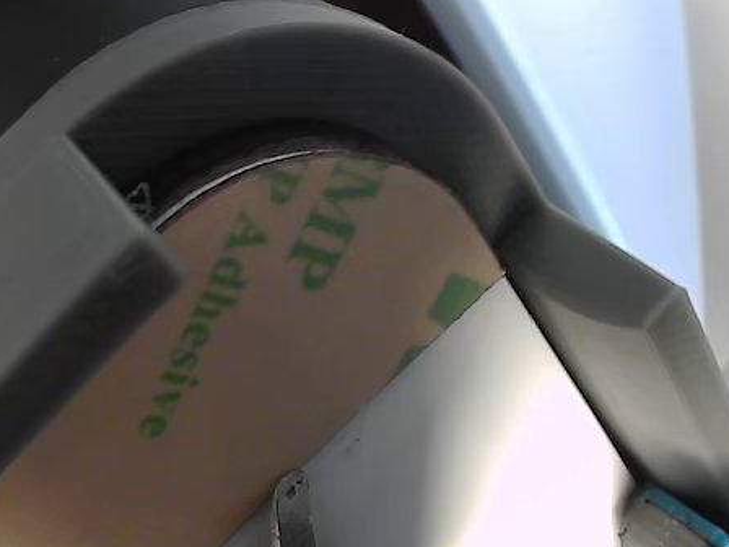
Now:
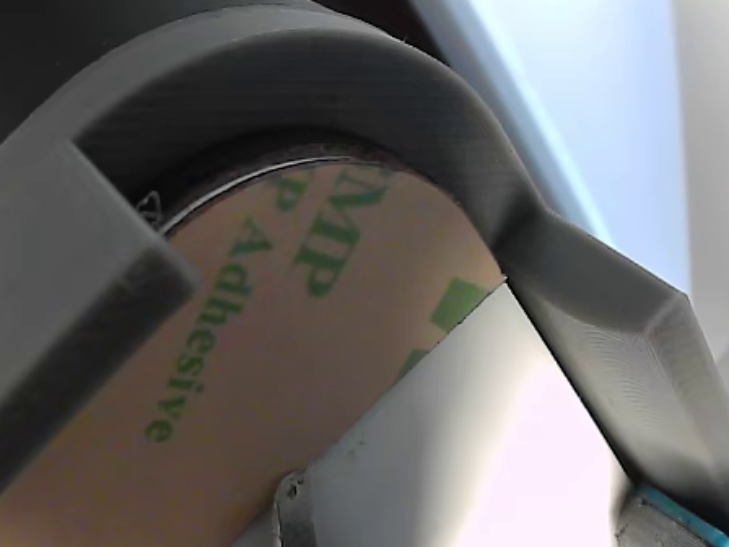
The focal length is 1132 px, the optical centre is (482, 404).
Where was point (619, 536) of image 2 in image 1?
[622, 535]
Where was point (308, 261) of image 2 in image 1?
[303, 255]
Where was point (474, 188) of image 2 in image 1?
[473, 182]
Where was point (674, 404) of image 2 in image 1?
[675, 401]
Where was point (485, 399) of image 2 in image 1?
[485, 396]
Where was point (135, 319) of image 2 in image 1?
[123, 311]
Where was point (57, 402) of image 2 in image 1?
[45, 394]
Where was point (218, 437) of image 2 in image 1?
[213, 432]
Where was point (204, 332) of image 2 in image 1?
[198, 326]
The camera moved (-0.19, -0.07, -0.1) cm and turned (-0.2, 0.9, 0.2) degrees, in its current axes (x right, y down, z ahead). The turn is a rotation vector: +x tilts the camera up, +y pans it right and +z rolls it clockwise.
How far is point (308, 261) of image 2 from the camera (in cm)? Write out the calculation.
In image 1: (303, 255)
Lens distortion: small
With the camera's turn undone = (303, 255) rotated by (0.2, -0.9, -0.2) degrees = (284, 251)
Disparity in x = 284 − 308 = -24 px
Pixels from centre = 284 − 482 = -198 px
Depth = (focal length × move right − pixels from centre × move ahead) ÷ disparity = (1132 × (-0.19) − (-198) × (-0.1)) ÷ (-24) = (-215.08 − 19.8) ÷ (-24) = -234.88 ÷ (-24) = 9.8 cm
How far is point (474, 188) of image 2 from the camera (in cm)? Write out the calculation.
In image 1: (473, 182)
Lens distortion: small
With the camera's turn undone = (473, 182) rotated by (0.2, -0.9, -0.2) degrees = (454, 178)
Disparity in x = 454 − 474 = -20 px
Pixels from centre = 454 − 482 = -28 px
Depth = (focal length × move right − pixels from centre × move ahead) ÷ disparity = (1132 × (-0.19) − (-28) × (-0.1)) ÷ (-20) = (-215.08 − 2.8) ÷ (-20) = -217.88 ÷ (-20) = 10.9 cm
